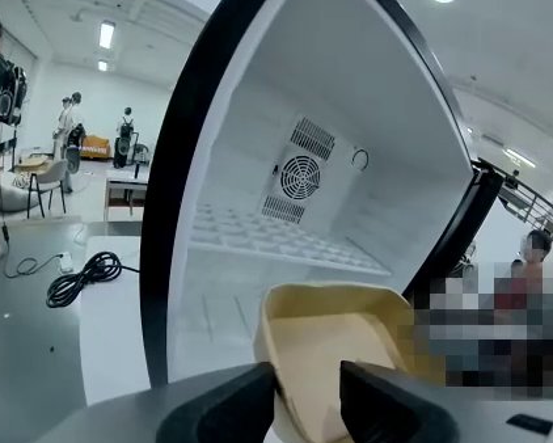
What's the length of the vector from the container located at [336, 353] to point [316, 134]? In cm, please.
approx. 35 cm
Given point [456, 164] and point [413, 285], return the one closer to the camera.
point [456, 164]
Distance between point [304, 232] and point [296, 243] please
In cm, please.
approx. 9 cm
